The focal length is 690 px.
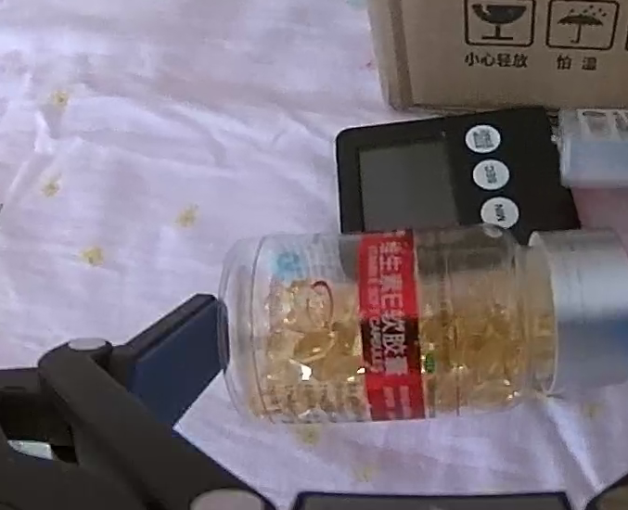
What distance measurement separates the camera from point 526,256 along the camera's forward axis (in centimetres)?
13.9

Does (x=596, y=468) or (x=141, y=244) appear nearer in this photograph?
(x=596, y=468)

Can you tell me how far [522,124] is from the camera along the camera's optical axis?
203 millimetres

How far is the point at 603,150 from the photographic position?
0.159 metres

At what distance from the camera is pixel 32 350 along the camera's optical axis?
20.0 cm

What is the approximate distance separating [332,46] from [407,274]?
0.135 meters

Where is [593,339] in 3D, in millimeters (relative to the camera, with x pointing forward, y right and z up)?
(130, 55, -18)

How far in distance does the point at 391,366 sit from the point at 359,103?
120mm

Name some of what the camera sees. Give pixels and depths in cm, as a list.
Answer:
- cloth (67, 94): 25.2 cm
- silver cap (586, 307): 13.0 cm
- pill bottle (421, 325): 13.3 cm
- timer (439, 172): 20.2 cm

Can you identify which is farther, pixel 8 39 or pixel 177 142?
pixel 8 39

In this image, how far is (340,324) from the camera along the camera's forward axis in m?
0.135

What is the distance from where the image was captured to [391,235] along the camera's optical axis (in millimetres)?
146

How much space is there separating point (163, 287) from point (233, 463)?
58 mm

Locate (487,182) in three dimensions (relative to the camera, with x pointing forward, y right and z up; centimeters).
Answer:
(19.6, 5.0, 2.1)

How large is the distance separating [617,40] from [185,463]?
0.547 ft

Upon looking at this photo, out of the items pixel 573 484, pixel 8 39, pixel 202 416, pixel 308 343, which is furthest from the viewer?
pixel 8 39

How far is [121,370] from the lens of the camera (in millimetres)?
106

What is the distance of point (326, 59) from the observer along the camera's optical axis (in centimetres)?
24.3
